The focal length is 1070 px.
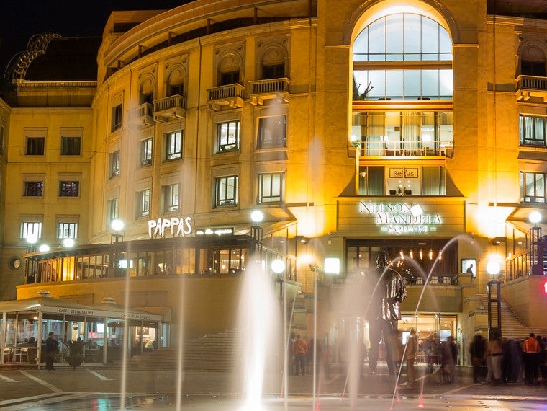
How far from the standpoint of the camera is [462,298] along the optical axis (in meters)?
53.0

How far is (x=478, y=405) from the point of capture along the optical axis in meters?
23.4

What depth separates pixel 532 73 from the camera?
57.3 meters

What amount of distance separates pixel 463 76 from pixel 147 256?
19.8m

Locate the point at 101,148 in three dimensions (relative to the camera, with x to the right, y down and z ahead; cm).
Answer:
(-1128, -381, 7212)

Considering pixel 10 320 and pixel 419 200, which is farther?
pixel 419 200

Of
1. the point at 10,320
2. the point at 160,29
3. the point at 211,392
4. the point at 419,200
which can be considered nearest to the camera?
the point at 211,392

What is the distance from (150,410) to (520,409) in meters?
7.44

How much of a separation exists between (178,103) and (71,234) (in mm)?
16356

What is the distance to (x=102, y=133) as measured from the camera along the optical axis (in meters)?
72.1

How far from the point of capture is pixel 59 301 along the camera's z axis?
134 feet

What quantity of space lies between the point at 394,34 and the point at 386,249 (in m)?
12.1

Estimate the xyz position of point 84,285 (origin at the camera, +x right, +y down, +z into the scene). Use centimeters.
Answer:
(-1010, 421, 5971)

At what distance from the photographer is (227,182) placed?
6039 cm

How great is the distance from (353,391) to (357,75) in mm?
35916

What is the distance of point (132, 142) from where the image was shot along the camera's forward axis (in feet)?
218

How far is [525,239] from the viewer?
179 ft

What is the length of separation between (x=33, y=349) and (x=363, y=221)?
19595mm

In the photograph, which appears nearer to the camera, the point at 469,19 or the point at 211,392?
the point at 211,392

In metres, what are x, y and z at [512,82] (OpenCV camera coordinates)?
(12.83, -6.58, 56.34)

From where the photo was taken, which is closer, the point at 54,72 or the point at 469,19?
the point at 469,19

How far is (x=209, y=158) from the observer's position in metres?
61.1

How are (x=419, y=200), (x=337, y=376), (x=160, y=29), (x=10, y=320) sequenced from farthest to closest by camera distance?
(x=160, y=29) > (x=419, y=200) > (x=10, y=320) > (x=337, y=376)
